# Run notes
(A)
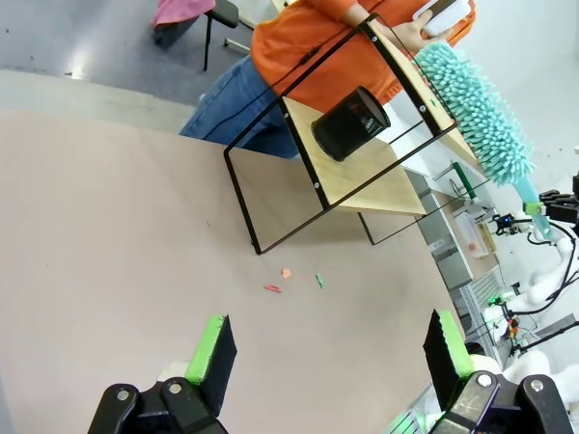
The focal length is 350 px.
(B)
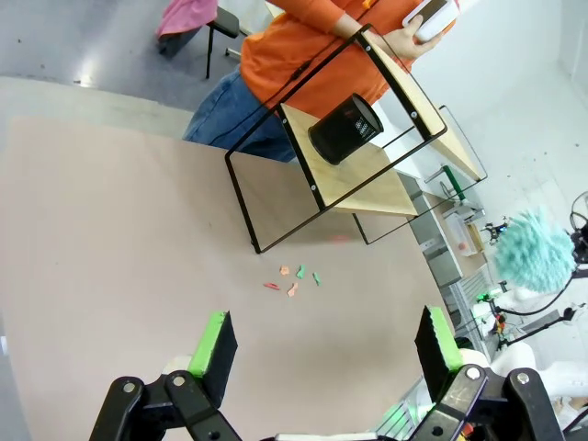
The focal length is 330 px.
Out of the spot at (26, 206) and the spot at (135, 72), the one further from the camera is the spot at (135, 72).
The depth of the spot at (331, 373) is 22.6 inches.
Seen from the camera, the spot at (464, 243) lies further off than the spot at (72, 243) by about 80.0 inches.
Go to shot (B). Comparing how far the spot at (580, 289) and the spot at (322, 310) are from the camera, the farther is the spot at (580, 289).
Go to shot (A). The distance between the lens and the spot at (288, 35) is 25.2 inches.
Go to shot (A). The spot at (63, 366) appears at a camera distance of 11.3 inches.
